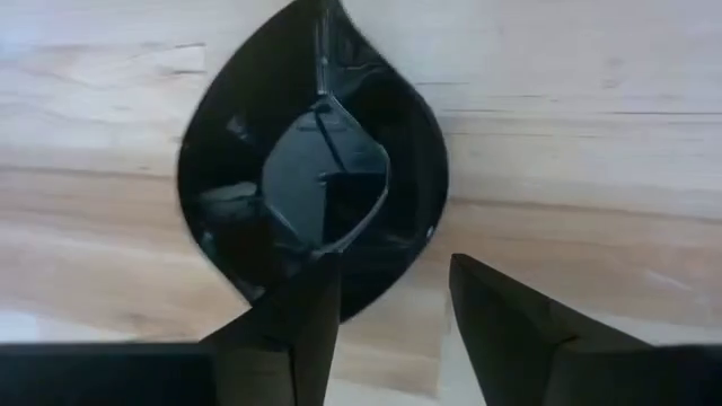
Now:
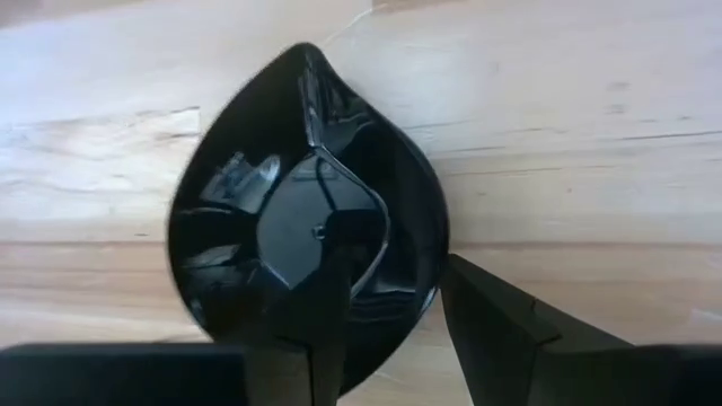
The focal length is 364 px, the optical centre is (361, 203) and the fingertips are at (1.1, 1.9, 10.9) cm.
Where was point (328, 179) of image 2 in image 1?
[335, 129]
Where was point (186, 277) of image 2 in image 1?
[195, 211]
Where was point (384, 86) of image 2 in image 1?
[391, 39]
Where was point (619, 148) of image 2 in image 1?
[606, 121]
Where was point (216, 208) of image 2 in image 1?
[223, 147]
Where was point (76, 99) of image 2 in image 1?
[78, 24]
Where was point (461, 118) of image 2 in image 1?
[462, 79]
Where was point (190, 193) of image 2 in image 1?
[199, 131]
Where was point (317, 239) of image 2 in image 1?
[320, 185]
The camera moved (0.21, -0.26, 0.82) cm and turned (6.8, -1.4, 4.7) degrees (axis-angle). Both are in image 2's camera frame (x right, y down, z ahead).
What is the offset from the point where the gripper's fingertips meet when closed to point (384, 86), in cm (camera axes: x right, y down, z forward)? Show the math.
In image 1: (391, 39)
Lens distortion: small
Without the rotation = (391, 39) rotated by (-6.8, 1.4, -4.7) degrees = (387, 86)
Disparity in x = 387 - 384 = 3 px, too small to triangulate
Depth by eye ≈ 13.1 cm
Right of the camera = (x - centre x) × depth / focal length = (384 - 361) × 13.1 / 364 = 0.8 cm
Down from the camera = (y - centre y) × depth / focal length = (86 - 203) × 13.1 / 364 = -4.2 cm
From the fingertips = (right, down, depth) - fingertips = (0.8, -4.2, 13.1) - (1.1, 1.9, 10.9) = (-0.3, -6.1, 2.2) cm
If I closed now, would that point be between the fingertips? no
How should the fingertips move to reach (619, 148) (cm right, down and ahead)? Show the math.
In image 1: (606, 121)
Lens distortion: small, but the point shifts too little to triangulate reliably
Depth by eye ≈ 10.9 cm
Right of the camera ≈ 7.9 cm
Down from the camera ≈ -1.7 cm
From the fingertips = (right, down, depth) - fingertips = (7.9, -1.7, 10.9) - (1.1, 1.9, 10.9) = (6.8, -3.6, 0.0) cm
If I closed now, would that point be between the fingertips? no
